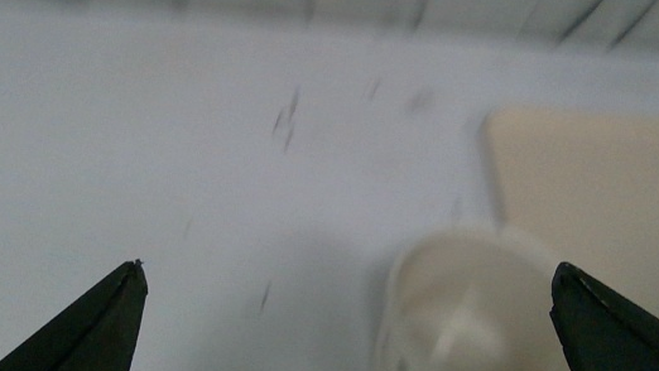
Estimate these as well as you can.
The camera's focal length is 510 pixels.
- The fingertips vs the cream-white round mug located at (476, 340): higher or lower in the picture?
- higher
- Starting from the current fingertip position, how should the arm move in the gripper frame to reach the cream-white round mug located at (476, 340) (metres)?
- 0.104 metres right; 0.185 metres down; 0.131 metres forward
